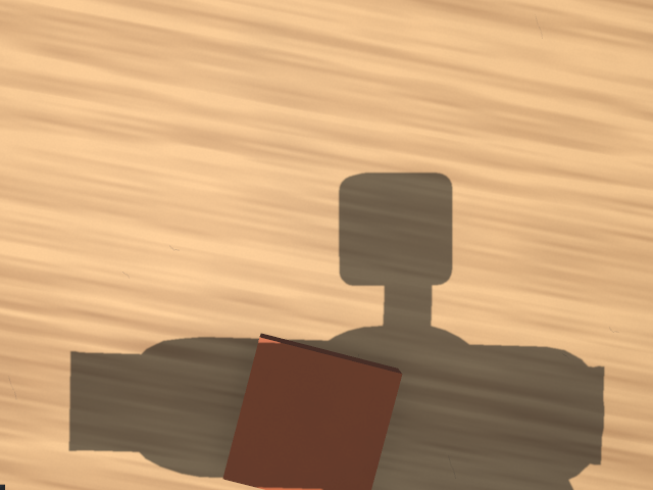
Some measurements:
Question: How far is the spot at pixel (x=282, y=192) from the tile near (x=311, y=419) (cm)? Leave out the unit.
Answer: 8.4

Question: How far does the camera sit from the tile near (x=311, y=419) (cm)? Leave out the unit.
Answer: 18.5

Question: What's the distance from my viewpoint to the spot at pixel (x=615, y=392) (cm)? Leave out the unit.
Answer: 20.1

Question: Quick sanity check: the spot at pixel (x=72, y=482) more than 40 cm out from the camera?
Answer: no

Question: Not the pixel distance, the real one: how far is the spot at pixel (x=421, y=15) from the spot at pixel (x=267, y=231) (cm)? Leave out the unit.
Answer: 9.8

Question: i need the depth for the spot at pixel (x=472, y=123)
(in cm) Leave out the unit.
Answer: 19.4

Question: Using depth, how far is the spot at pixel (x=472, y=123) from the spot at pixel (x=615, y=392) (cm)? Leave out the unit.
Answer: 11.6

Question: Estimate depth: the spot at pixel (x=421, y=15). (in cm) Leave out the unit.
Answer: 19.1

